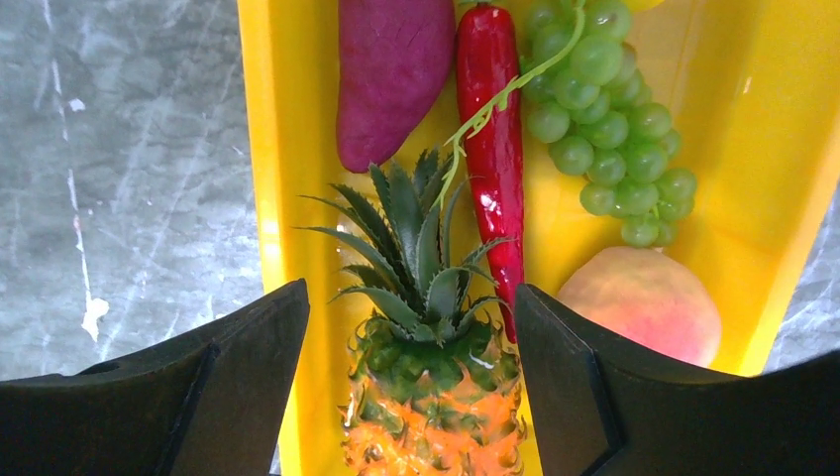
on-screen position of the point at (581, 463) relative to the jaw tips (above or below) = below
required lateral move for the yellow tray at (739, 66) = right
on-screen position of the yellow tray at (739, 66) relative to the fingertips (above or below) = above
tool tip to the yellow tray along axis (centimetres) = 12.2
